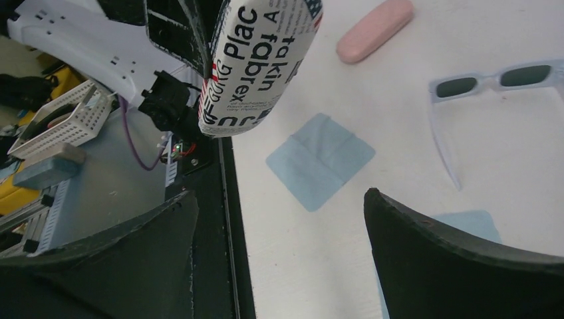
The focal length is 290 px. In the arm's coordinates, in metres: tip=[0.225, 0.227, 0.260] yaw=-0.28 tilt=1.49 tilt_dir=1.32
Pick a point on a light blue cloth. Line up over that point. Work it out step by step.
Light blue cloth: pixel (322, 155)
Spot straight below the gripper: (369, 286)
Offset right in the picture ≈ -0.041 m
Offset up in the picture ≈ 0.200 m
Picture right, in the arm's axes = (cos(yaw), sin(yaw)) = (cos(-0.28), sin(-0.28)) = (0.961, -0.276)
Picture up, in the arm's axes = (-sin(yaw), cos(yaw)) = (0.276, 0.961)
Move = offset right × picture right + offset up × picture up = -0.041 × (0.961, -0.276) + 0.200 × (0.276, 0.961) = (0.016, 0.204) m
Target = tip + move = (0.225, 0.227) + (0.016, 0.204) = (0.241, 0.431) m
Length of the move = √(0.016² + 0.204²) = 0.205 m
Lined up before the move (within 0.02 m)? 0.205 ≥ 0.02, so no
